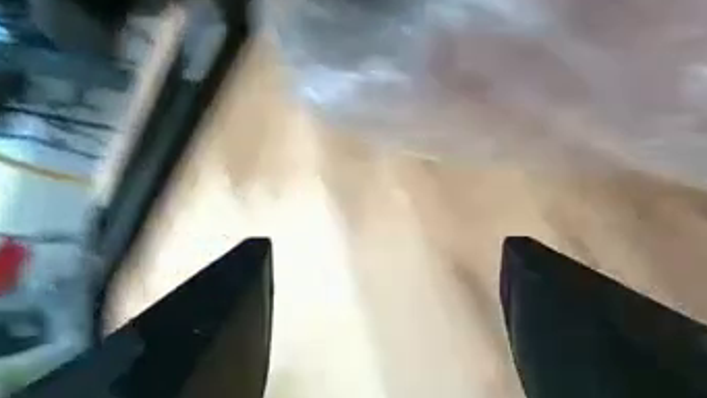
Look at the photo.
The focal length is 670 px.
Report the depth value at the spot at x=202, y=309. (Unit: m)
0.078 m
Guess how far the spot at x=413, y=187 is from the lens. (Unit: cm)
28.8 cm
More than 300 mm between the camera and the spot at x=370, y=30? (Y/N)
N
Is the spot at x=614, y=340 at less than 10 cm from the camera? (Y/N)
Y
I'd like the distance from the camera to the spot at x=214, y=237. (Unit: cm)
47.4 cm
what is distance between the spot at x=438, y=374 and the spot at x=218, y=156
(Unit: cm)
29.2 cm
